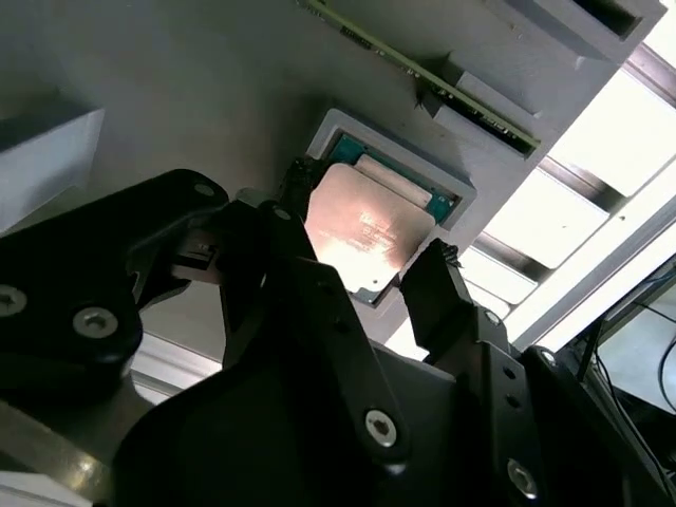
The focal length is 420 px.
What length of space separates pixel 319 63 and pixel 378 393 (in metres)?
0.106

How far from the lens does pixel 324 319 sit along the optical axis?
79 millimetres

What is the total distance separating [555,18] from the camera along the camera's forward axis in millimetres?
105

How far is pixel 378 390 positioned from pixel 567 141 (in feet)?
0.417

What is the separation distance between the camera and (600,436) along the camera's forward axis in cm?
8.6

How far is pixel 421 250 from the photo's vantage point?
157 millimetres

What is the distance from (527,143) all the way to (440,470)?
3.62 inches

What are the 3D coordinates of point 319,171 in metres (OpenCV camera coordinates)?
(-0.006, -0.027, 0.141)

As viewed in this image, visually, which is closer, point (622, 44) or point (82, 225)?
point (82, 225)

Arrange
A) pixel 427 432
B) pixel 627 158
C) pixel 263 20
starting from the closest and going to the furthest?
pixel 427 432 → pixel 263 20 → pixel 627 158

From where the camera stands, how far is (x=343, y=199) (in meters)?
0.141

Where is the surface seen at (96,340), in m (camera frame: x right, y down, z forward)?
(-0.035, 0.013, 0.060)

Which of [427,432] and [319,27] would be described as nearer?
[427,432]

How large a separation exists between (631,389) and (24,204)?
1536 millimetres

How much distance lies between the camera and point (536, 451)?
73 mm

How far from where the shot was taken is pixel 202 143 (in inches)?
5.83

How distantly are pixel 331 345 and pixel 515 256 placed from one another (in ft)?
0.429

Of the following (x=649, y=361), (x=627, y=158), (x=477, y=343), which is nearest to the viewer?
(x=477, y=343)

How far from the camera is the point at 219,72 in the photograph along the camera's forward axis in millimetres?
136

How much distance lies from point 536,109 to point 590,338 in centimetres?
99.7

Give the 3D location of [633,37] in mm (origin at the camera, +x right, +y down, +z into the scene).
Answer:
(75, -54, 105)

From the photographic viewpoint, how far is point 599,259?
177 millimetres
